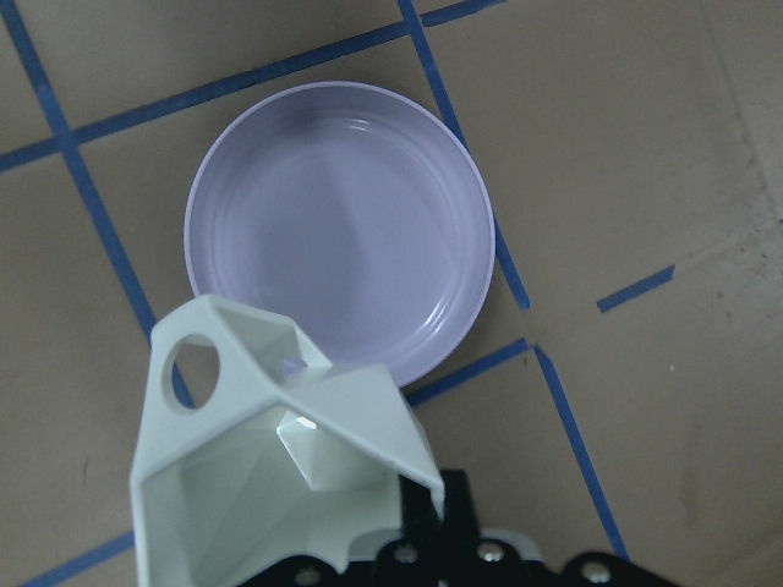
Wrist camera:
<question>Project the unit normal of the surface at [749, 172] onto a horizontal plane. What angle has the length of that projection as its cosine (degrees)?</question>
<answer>Around 90 deg</answer>
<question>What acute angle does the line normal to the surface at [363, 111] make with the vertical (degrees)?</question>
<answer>Around 39 deg</answer>
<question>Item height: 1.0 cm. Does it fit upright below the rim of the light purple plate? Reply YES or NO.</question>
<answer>YES</answer>
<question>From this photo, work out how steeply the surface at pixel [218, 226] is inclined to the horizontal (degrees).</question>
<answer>Around 27 deg</answer>
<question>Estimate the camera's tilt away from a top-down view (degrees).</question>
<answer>Around 13 deg</answer>
